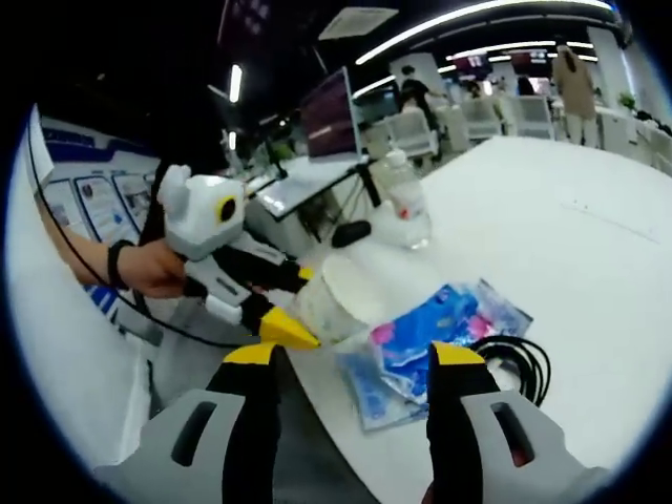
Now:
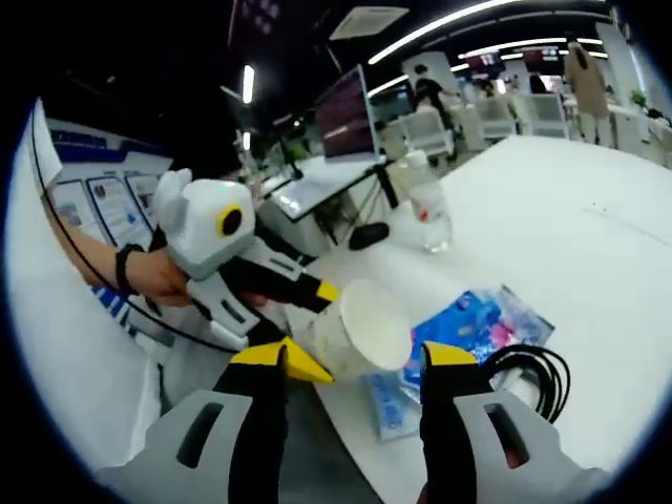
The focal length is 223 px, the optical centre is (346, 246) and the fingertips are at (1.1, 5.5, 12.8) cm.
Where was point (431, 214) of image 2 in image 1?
[410, 212]
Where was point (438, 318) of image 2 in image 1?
[417, 312]
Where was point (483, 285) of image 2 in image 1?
[461, 278]
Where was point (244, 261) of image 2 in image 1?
[233, 250]
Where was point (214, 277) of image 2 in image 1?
[209, 259]
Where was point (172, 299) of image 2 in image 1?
[163, 290]
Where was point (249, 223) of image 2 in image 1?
[241, 213]
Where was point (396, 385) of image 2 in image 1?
[377, 375]
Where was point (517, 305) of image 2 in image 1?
[494, 297]
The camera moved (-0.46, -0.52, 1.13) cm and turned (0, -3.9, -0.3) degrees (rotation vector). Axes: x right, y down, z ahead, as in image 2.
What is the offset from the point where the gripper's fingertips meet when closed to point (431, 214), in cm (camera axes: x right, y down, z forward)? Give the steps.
Match in image 1: (410, 212)
Lens distortion: small
With the camera's turn undone = (410, 212) rotated by (0, 3.9, 0.3) degrees = (427, 212)
Parallax in x = 427 − 431 = -4 px, too small to triangulate
Estimated depth ≈ 33.2 cm
Right of the camera ≈ 13.4 cm
Down from the camera ≈ -5.0 cm
From the fingertips = (right, down, depth) − fingertips = (13.4, -5.0, 33.2) − (1.1, 5.5, 12.8) = (12.3, -10.5, 20.4) cm
Would the fingertips close on that exact spot? no
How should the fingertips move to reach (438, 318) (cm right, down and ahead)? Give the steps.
Match in image 1: (417, 312)
Lens distortion: small
With the camera's turn undone = (417, 312) rotated by (0, 3.9, 0.3) degrees = (434, 314)
Parallax in x = 434 − 438 = -4 px, too small to triangulate
Estimated depth ≈ 23.6 cm
Right of the camera ≈ 10.8 cm
Down from the camera ≈ 8.5 cm
From the fingertips = (right, down, depth) − fingertips = (10.8, 8.5, 23.6) − (1.1, 5.5, 12.8) = (9.7, 3.0, 10.8) cm
Would the fingertips close on that exact spot? no
